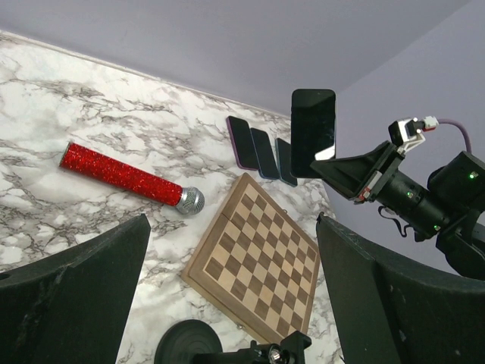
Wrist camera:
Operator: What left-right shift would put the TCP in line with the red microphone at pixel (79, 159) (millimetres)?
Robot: It's 227 mm left.
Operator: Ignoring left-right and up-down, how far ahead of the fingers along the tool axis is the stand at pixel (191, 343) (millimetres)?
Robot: Estimated 19 mm.
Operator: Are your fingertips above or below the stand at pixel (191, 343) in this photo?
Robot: The fingertips appear above the stand at pixel (191, 343) in the photo.
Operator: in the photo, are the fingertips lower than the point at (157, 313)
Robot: No.
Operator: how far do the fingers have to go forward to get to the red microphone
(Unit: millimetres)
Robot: The red microphone: 216 mm.
